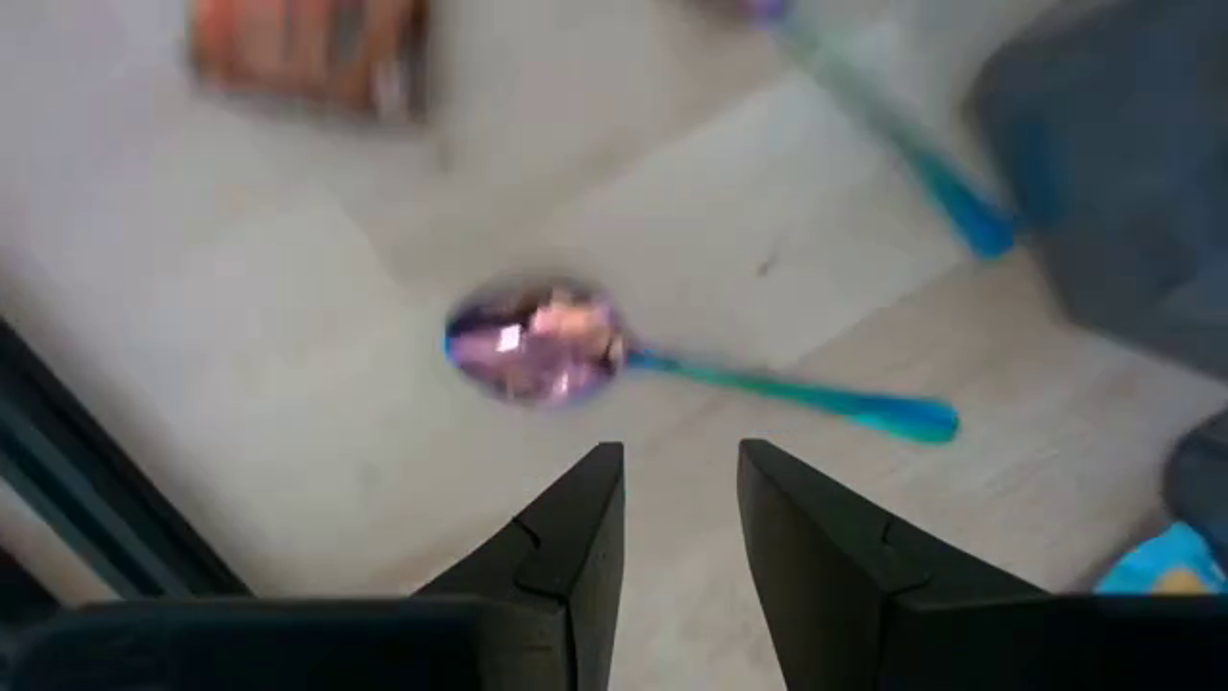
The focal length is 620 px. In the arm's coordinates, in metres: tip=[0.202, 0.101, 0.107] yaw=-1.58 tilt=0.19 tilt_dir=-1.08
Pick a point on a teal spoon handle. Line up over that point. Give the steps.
Teal spoon handle: pixel (914, 419)
Spot straight below the gripper: (594, 322)
Error right in the image ≈ 0.127 m
Error up in the image ≈ -0.044 m
Image right, in the arm's axes = (cos(yaw), sin(yaw)) = (cos(-1.58), sin(-1.58)) = (-0.009, -1.000)
Image up, in the arm's axes = (-sin(yaw), cos(yaw)) = (1.000, -0.009)
Move = error right * image right + error up * image up = 0.127 * (-0.009, -1.000) + (-0.044) * (1.000, -0.009) = (-0.045, -0.127) m
New position = tip + move = (0.202, 0.101) + (-0.045, -0.127) = (0.157, -0.026) m
Length of the move = sqrt((-0.045)^2 + (-0.127)^2) = 0.135 m
Already lined up (within 0.02 m)? 0.135 >= 0.02, so no
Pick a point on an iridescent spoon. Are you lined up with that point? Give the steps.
Iridescent spoon: pixel (540, 344)
Spot straight below the gripper: (594, 322)
Error right in the image ≈ -0.020 m
Error up in the image ≈ -0.006 m
Image right, in the arm's axes = (cos(yaw), sin(yaw)) = (cos(-1.58), sin(-1.58)) = (-0.009, -1.000)
Image up, in the arm's axes = (-sin(yaw), cos(yaw)) = (1.000, -0.009)
Move = error right * image right + error up * image up = -0.020 * (-0.009, -1.000) + (-0.006) * (1.000, -0.009) = (-0.006, 0.020) m
New position = tip + move = (0.202, 0.101) + (-0.006, 0.020) = (0.196, 0.121) m
Length of the move = sqrt((-0.006)^2 + 0.020^2) = 0.021 m
Lined up (within 0.02 m)? 0.021 >= 0.02, so no
